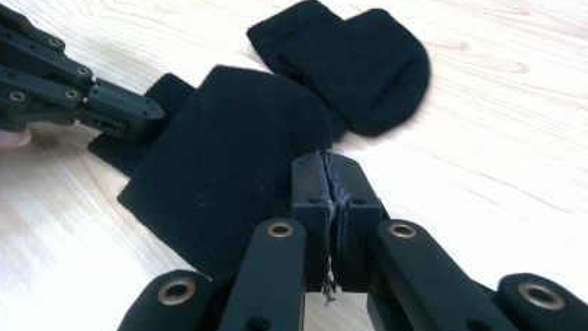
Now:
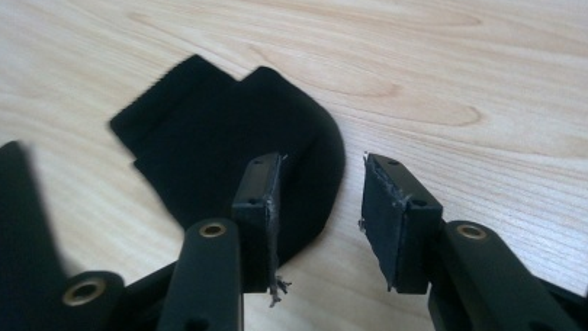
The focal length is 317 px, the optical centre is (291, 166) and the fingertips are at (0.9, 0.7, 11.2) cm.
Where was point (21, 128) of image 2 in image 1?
[157, 31]
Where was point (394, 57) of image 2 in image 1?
[464, 26]
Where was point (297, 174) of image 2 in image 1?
[396, 78]
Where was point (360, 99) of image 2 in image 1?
[438, 48]
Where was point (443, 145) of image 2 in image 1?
[498, 82]
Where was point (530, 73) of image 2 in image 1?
[564, 48]
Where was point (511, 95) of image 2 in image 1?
[549, 59]
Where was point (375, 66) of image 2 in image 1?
[449, 30]
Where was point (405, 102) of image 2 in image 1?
[471, 54]
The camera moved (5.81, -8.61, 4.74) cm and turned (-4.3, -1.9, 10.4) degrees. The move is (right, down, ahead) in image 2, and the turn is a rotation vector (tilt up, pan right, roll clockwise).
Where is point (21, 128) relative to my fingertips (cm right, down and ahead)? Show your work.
In image 1: (157, 31)
Lens distortion: small
With the camera's turn undone = (157, 31) rotated by (4.3, 1.9, -10.4) degrees = (140, 31)
Parallax in x = 140 − 21 = 119 px
Pixels from centre = 140 − 291 = -151 px
Depth = (focal length × move right − pixels from centre × move ahead) / parallax = (317 × 5.81 − (-151) × 4.74) / 119 = (1841.77 − (-715.74)) / 119 = 2557.51 / 119 = 21.5 cm
Right of the camera ≈ -18.6 cm
Down from the camera ≈ -2.6 cm
Offset = (right, down, depth) − fingertips = (-18.6, -2.6, 21.5) − (0.9, 0.7, 11.2) = (-19.5, -3.3, 10.3) cm
Would closing now pinch that exact spot? no
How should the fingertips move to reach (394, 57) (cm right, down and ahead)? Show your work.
In image 1: (464, 26)
Lens distortion: small
With the camera's turn undone = (464, 26) rotated by (4.3, 1.9, -10.4) degrees = (453, -38)
Parallax in y = -38 − 57 = -95 px
Pixels from centre = -38 − 166 = -204 px
Depth = (focal length × move down − pixels from centre × move ahead) / parallax = (317 × (-8.61) − (-204) × 4.74) / (-95) = (-2729.37 − (-966.96)) / (-95) = -1762.41 / (-95) = 18.6 cm
Right of the camera = (x − centre x) × depth / focal length = (394 − 291) × 18.6 / 317 = 6.0 cm
Down from the camera = (y − centre y) × depth / focal length = (57 − 166) × 18.6 / 317 = -6.4 cm
Offset = (right, down, depth) − fingertips = (6.0, -6.4, 18.6) − (0.9, 0.7, 11.2) = (5.1, -7.1, 7.4) cm
Would closing now pinch that exact spot? no
